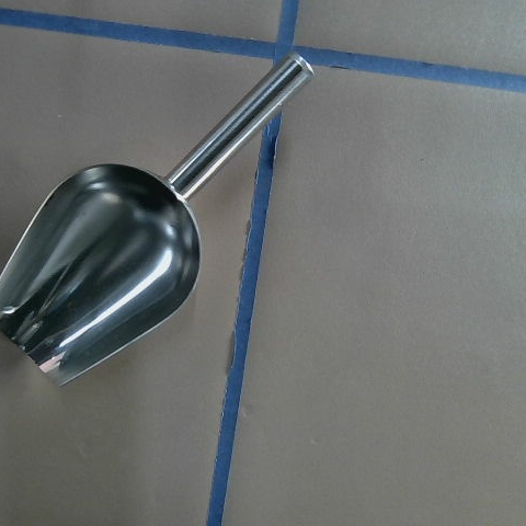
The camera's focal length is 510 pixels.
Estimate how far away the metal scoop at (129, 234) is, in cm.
30.1
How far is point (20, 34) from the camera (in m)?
0.316
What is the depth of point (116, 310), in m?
0.305
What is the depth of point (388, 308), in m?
0.325
